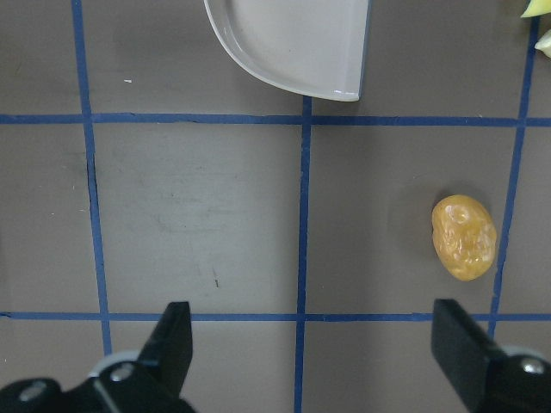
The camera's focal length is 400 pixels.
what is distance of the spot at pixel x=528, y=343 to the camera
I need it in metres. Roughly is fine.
0.51 meters.

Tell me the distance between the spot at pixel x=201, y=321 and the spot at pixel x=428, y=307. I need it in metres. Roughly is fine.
0.28 meters.

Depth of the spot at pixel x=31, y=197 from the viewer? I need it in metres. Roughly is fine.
0.46 meters.

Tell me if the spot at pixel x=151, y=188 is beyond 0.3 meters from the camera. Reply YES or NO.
YES.

